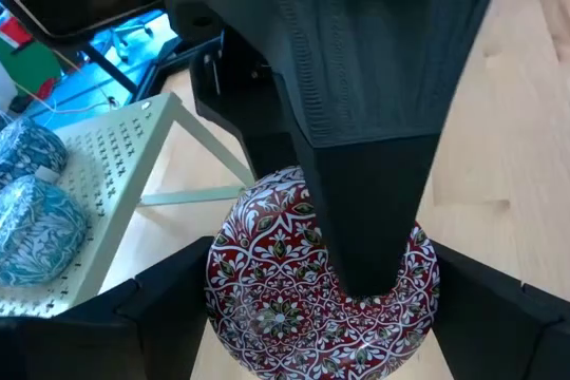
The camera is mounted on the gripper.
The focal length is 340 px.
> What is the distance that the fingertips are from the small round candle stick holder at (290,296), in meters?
0.024 meters, roughly.
